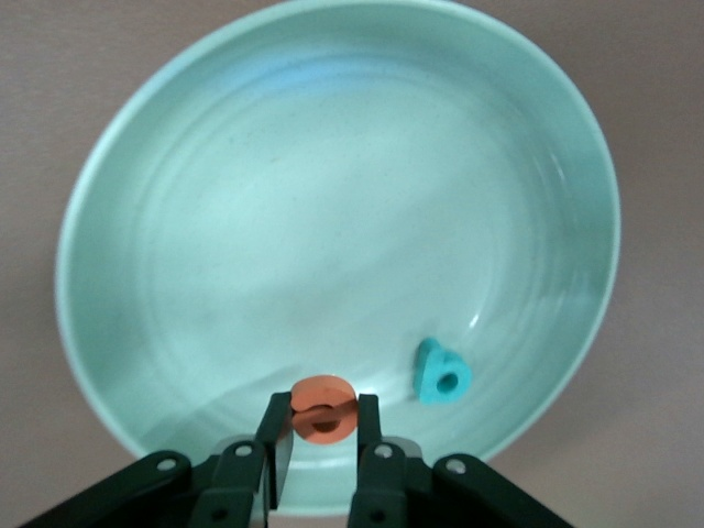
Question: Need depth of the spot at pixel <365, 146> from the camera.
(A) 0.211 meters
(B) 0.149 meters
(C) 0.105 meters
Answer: (B)

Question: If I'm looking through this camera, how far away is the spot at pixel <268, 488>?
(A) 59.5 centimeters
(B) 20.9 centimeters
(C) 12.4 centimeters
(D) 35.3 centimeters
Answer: (C)

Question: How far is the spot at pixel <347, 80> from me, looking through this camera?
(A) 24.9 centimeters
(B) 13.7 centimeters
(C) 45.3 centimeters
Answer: (B)

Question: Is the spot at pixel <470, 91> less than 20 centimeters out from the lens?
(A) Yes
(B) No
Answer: (A)

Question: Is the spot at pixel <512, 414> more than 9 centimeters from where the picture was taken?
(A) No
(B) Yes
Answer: (B)

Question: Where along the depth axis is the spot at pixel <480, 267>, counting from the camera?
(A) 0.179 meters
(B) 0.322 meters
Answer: (A)

